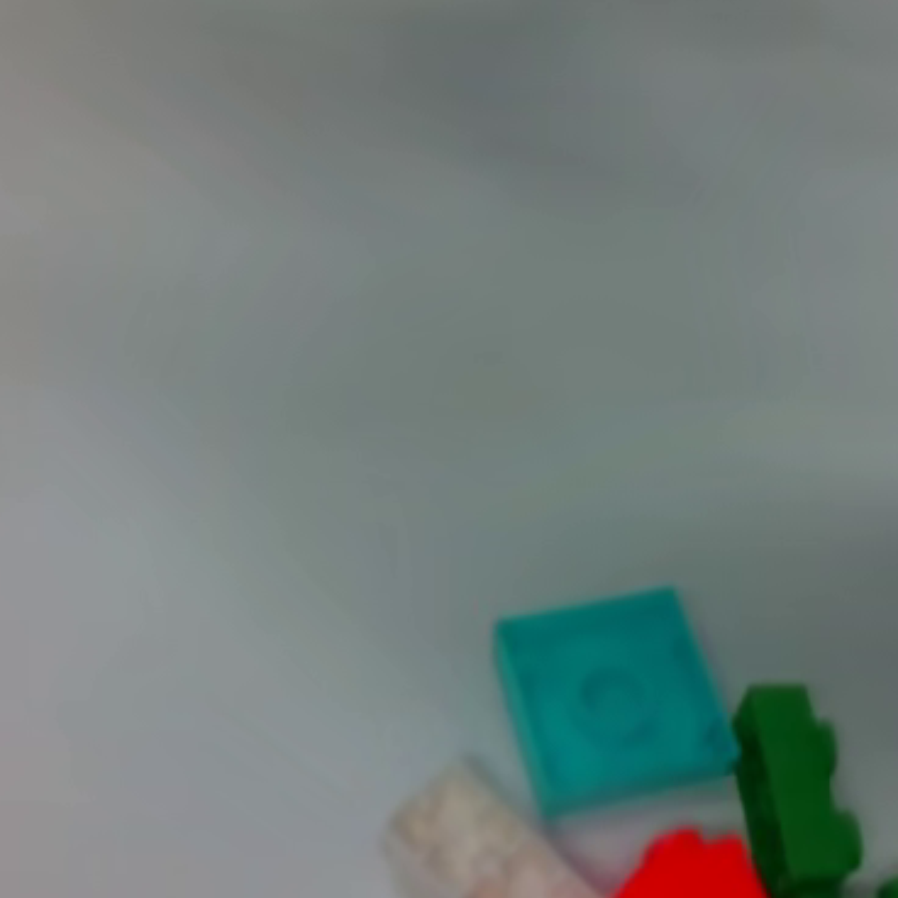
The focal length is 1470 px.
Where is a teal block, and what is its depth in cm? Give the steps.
Position in the image: (613, 694)
Endpoints: (512, 723), (711, 674)
Apparent size = √((711 − 512)² + (723 − 674)²) = 205 px
Physical size ≈ 3.3 cm
Depth = focal length × physical size ÷ apparent size = 1470 × 3.3 ÷ 205 = 23.7 cm
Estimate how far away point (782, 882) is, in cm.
21.6
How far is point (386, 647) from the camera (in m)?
0.244
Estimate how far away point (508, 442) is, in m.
0.271
